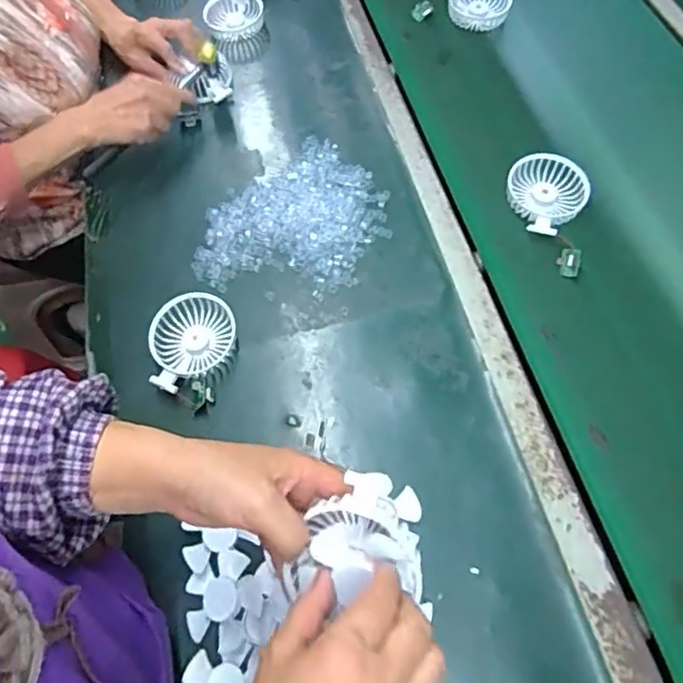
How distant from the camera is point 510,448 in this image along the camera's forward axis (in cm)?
61.3

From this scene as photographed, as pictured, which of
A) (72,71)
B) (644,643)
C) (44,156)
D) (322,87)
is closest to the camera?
(644,643)

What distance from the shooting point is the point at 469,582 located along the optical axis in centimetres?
59.0

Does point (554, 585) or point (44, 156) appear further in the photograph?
point (44, 156)

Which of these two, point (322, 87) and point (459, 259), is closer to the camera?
point (459, 259)

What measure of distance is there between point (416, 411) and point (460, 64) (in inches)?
21.24

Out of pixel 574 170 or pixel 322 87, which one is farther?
pixel 322 87

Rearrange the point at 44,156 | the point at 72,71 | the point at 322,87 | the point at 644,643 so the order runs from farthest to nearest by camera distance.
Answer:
the point at 322,87
the point at 72,71
the point at 44,156
the point at 644,643

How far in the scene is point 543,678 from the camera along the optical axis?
1.838ft

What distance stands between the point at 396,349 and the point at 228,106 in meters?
0.432

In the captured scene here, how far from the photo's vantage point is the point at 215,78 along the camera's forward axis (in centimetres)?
77.0

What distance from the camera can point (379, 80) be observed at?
80.5 centimetres

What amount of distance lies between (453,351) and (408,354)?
4.7 centimetres

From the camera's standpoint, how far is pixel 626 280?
68.0 centimetres

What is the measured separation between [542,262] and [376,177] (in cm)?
21.9

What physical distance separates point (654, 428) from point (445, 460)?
0.681 feet

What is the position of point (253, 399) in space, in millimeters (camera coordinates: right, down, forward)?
(-94, 53, 640)

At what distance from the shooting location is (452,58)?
850 millimetres

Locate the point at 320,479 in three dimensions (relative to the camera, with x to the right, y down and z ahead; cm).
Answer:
(-1.6, 8.7, 43.1)

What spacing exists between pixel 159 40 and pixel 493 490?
0.685 meters

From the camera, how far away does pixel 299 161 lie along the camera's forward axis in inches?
29.05

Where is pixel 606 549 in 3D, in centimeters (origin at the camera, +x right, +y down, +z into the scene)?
(23.2, 17.5, 60.1)

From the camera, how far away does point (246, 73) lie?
0.837 m
